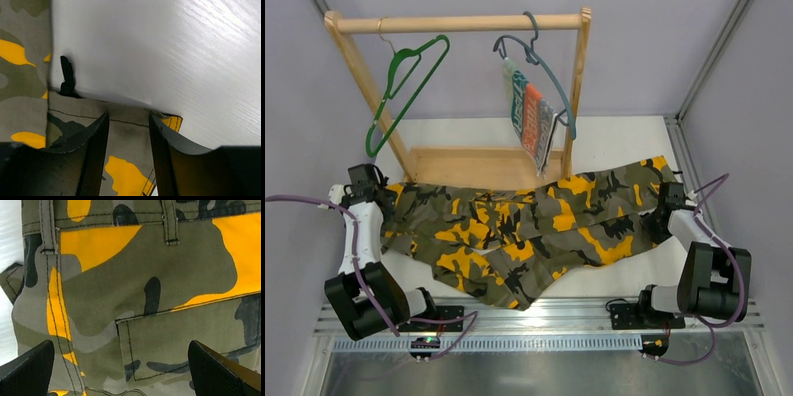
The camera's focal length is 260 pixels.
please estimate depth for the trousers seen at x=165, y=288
About 19.2 centimetres.
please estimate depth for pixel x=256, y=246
About 21.1 centimetres.
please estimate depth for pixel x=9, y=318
About 23.2 centimetres.
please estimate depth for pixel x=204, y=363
About 12.5 centimetres.
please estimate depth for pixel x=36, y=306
About 18.0 centimetres.
